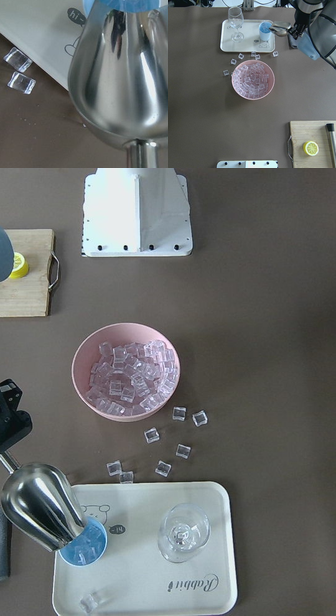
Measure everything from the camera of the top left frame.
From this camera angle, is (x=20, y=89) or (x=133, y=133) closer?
(x=133, y=133)

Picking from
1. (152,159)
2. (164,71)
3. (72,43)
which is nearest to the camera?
(152,159)

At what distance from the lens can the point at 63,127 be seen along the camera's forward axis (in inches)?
13.38

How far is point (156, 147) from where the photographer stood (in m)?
0.118

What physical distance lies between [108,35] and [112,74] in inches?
0.94

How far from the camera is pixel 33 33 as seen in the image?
35.0 cm

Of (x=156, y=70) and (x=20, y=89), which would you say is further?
(x=20, y=89)

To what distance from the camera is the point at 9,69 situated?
352 mm

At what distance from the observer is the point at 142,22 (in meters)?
0.145

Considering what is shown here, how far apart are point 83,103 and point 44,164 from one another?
22.6 cm

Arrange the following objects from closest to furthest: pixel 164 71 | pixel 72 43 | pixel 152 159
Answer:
pixel 152 159 < pixel 164 71 < pixel 72 43

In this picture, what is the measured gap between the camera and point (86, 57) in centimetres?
15.0

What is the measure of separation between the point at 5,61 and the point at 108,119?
254 millimetres

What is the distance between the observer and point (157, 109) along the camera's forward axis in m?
0.129

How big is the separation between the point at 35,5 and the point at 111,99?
25.6 centimetres

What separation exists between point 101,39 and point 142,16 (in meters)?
0.026

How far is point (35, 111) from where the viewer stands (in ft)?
1.131

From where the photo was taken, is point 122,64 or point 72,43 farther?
point 72,43

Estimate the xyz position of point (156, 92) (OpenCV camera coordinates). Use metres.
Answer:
(0.038, 0.004, 0.132)

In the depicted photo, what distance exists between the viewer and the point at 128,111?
13.0 centimetres

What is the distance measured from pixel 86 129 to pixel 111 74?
8.16 inches

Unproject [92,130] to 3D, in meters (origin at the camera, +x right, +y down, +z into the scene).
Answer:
(0.004, 0.025, 0.136)

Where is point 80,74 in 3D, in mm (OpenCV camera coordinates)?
(-2, -5, 147)
